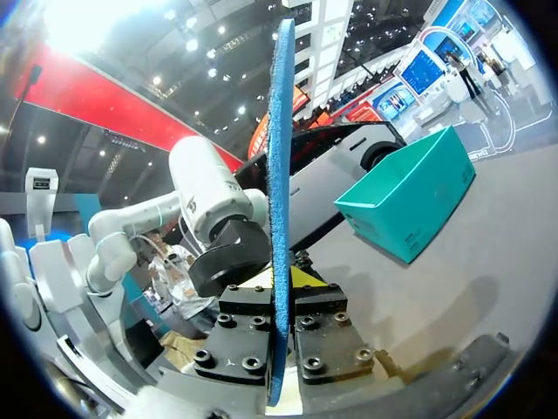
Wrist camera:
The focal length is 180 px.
Question: distance from camera to the spot at (296, 153)? Use a full sentence.
Answer: The spot at (296, 153) appears at a camera distance of 267 cm.

Question: What's the spatial distance between the spot at (296, 153) and the spot at (167, 65)? Use a full sentence.
Answer: The spot at (167, 65) lies at a distance from the spot at (296, 153) of about 462 cm.

Question: Going by depth from the camera, is the spot at (416, 84) the nearer one relative to the spot at (223, 216)?
Answer: No

Question: depth from camera for the spot at (167, 65)
Use a full sentence.
Answer: The spot at (167, 65) sits 335 cm from the camera.

Question: I want to know how far the spot at (311, 194) is from the camera. Use a full sentence.
Answer: The scene depth at the spot at (311, 194) is 259 cm.

Question: How far are the spot at (223, 216) and the spot at (311, 194) from each other? Use a full sentence.
Answer: The direct distance between the spot at (223, 216) and the spot at (311, 194) works out to 241 cm.

